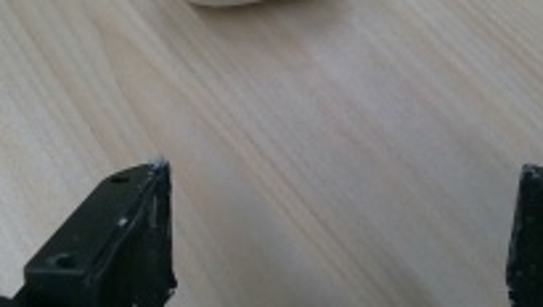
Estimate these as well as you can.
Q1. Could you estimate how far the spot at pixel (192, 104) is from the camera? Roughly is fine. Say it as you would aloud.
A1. Fifteen centimetres.

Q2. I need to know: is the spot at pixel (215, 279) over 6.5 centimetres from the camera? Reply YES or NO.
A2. YES.

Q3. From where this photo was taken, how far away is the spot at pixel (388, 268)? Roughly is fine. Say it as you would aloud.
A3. Fourteen centimetres.

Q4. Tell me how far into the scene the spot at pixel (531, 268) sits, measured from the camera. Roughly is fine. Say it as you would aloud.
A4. Nine centimetres.

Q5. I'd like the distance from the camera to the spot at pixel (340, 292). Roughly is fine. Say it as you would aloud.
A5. Fourteen centimetres.

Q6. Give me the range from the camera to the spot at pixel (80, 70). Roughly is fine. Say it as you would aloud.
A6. Sixteen centimetres.

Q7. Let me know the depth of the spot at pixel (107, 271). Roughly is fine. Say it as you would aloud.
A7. Seven centimetres.

